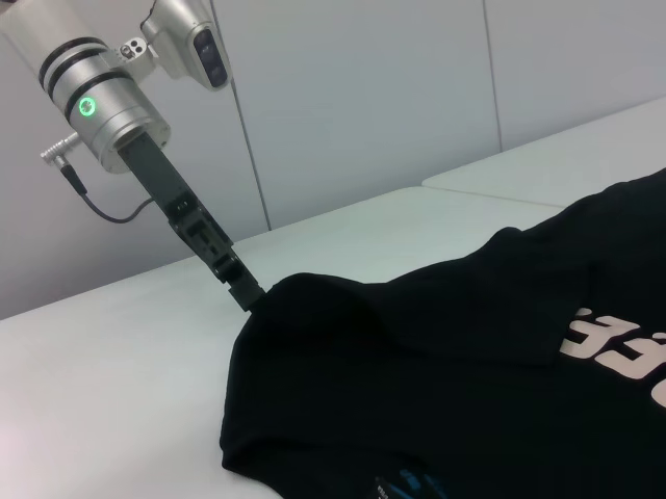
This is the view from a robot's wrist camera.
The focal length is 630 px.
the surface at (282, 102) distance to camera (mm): 866
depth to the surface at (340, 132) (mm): 910
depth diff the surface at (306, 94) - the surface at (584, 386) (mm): 535
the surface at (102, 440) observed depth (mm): 405
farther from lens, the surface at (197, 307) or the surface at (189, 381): surface at (197, 307)
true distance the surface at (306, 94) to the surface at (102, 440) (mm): 590
